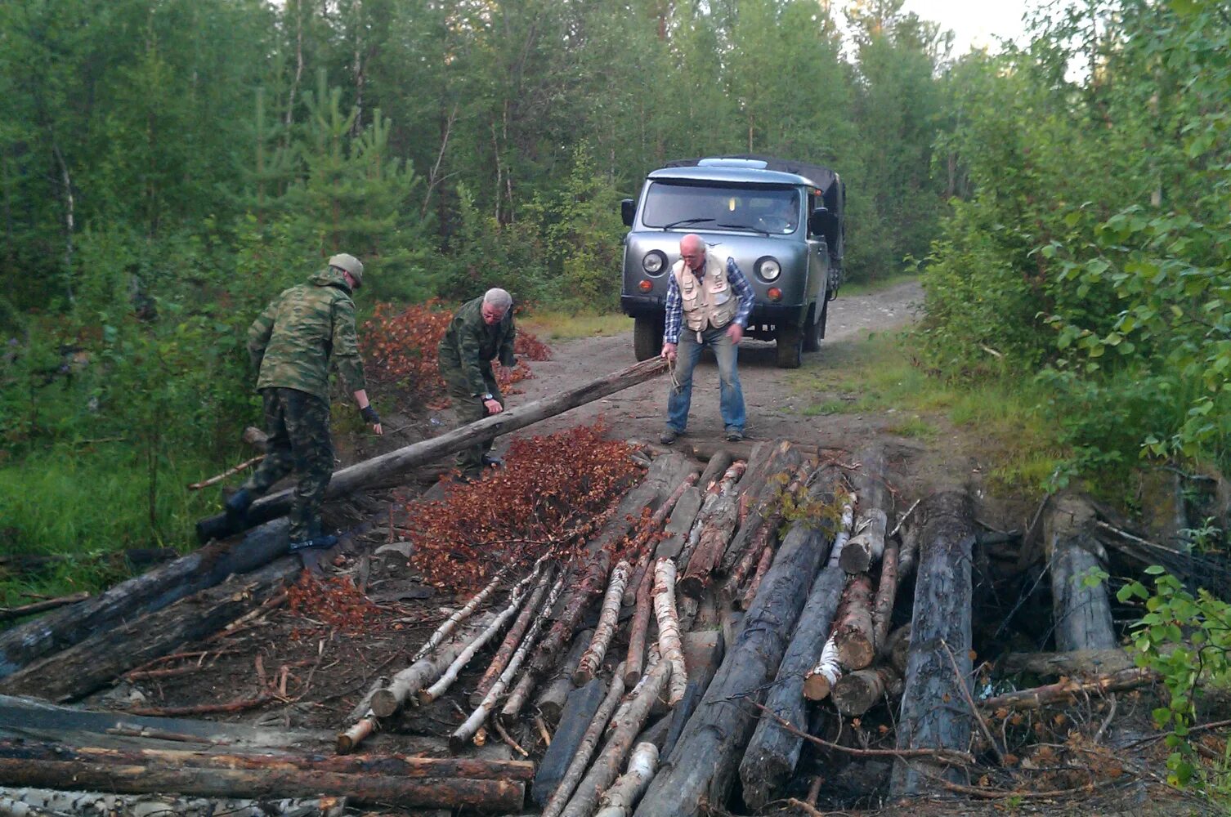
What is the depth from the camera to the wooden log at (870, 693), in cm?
553.9
